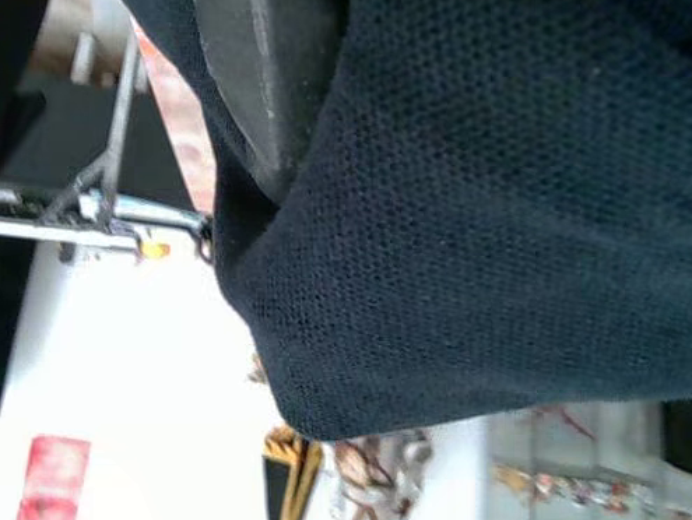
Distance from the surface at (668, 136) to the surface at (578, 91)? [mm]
Straight line: 13 mm.
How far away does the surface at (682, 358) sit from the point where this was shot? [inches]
About 3 in from the camera.
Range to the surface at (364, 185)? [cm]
About 6 cm from the camera.
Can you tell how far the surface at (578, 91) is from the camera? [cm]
Roughly 7 cm from the viewpoint.
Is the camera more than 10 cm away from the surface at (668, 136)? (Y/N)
N
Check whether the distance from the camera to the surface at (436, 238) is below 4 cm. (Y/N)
N
